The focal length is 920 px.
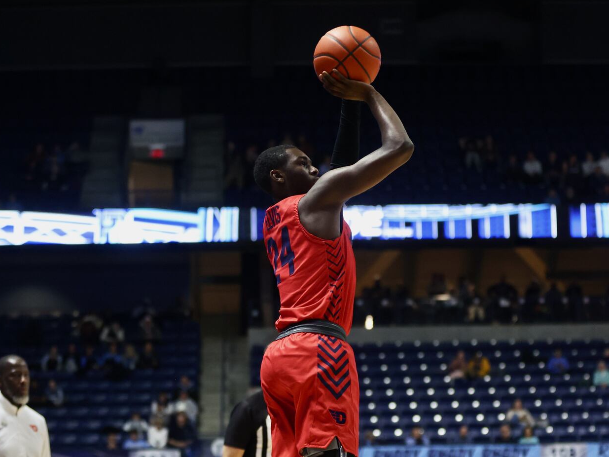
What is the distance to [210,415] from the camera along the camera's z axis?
17.8m

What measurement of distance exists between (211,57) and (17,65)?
14.4 ft

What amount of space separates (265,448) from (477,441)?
9890 millimetres

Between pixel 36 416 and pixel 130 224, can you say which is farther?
pixel 130 224

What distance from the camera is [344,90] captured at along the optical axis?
3.23m

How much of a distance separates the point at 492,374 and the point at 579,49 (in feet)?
25.8

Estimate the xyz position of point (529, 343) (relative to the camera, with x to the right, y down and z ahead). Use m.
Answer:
(4.55, 2.33, 18.67)

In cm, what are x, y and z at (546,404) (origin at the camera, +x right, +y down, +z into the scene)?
(436, 317, 1666)

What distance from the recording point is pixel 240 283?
72.3ft

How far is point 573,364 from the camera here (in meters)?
18.1

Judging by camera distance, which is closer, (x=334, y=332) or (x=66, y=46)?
(x=334, y=332)

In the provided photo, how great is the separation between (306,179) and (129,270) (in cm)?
2054

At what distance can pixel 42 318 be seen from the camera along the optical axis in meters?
20.0

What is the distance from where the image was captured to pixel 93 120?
954 inches

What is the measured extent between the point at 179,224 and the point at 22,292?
678 centimetres

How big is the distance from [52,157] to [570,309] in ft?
40.3

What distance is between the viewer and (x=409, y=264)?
23.3 meters

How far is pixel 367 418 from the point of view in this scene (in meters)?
15.9

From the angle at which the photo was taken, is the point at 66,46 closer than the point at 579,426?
No

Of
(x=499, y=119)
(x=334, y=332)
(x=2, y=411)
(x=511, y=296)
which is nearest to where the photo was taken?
(x=334, y=332)

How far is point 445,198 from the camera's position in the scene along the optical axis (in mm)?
18482

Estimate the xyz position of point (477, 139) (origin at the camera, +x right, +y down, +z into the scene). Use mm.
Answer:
(4197, -2166, 22431)

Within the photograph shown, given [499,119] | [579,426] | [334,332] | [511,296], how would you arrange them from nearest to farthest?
[334,332], [579,426], [511,296], [499,119]
